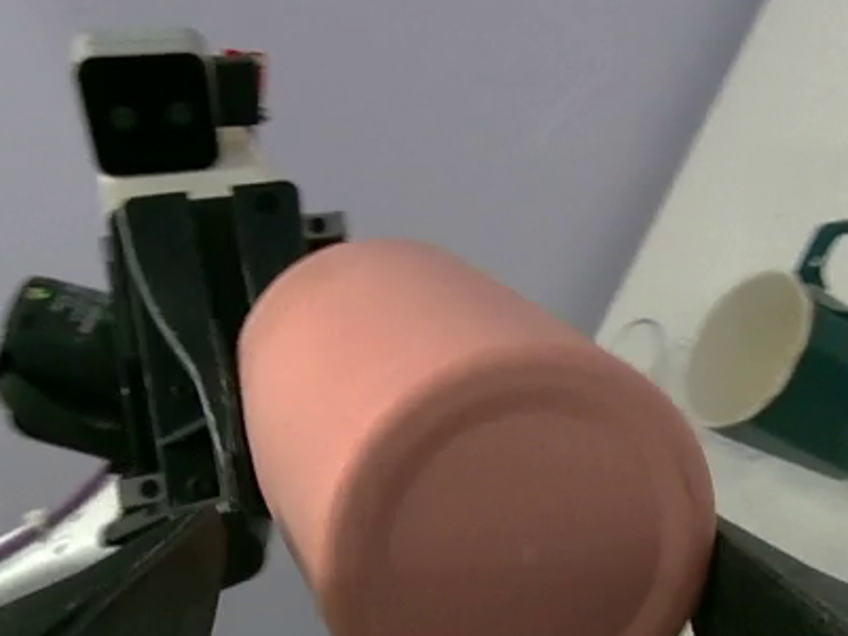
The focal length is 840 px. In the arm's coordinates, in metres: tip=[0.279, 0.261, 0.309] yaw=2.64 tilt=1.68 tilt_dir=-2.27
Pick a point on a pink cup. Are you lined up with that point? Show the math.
Pink cup: pixel (489, 497)
Going straight down, the gripper lands at: (444, 499)
Offset right in the image ≈ 0.025 m
Offset up in the image ≈ -0.025 m
Image right, in the arm's axes = (cos(yaw), sin(yaw)) = (cos(2.64), sin(2.64)) = (-0.877, 0.481)
Image up, in the arm's axes = (-sin(yaw), cos(yaw)) = (-0.481, -0.877)
Move = offset right × image right + offset up × image up = 0.025 × (-0.877, 0.481) + (-0.025) × (-0.481, -0.877) = (-0.010, 0.034) m
Goal = tip + move = (0.279, 0.261) + (-0.010, 0.034) = (0.269, 0.295) m
Distance to move = √((-0.010)² + 0.034²) = 0.035 m
Lined up (within 0.02 m)? 0.035 ≥ 0.02, so no
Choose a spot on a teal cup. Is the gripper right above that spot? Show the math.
Teal cup: pixel (823, 387)
Going straight down, the gripper lands at: (444, 499)
Offset right in the image ≈ -0.017 m, after correcting for the viewing angle (in raw pixels, the point is right of the landing spot)
Offset up in the image ≈ 0.186 m
Image right, in the arm's axes = (cos(yaw), sin(yaw)) = (cos(2.64), sin(2.64)) = (-0.877, 0.481)
Image up, in the arm's axes = (-sin(yaw), cos(yaw)) = (-0.481, -0.877)
Move = offset right × image right + offset up × image up = -0.017 × (-0.877, 0.481) + 0.186 × (-0.481, -0.877) = (-0.075, -0.171) m
Goal = tip + move = (0.279, 0.261) + (-0.075, -0.171) = (0.204, 0.090) m
Distance to move = √((-0.075)² + (-0.171)²) = 0.187 m
Lined up (within 0.02 m)? 0.187 ≥ 0.02, so no
